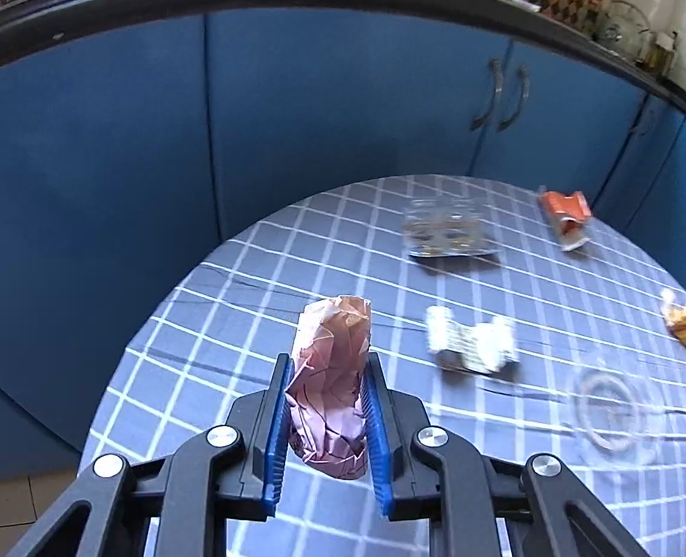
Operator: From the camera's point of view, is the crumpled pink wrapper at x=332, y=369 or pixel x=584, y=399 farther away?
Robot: Pixel x=584, y=399
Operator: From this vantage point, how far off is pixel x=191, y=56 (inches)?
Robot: Approximately 9.3 inches
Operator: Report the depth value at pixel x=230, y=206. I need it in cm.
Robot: Approximately 36.6 centimeters
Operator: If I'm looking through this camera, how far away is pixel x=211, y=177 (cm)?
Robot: Approximately 32.7 centimeters
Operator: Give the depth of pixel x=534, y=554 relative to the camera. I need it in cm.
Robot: Approximately 5.0 centimeters
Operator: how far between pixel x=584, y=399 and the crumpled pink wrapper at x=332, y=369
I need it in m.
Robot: Approximately 0.200 meters
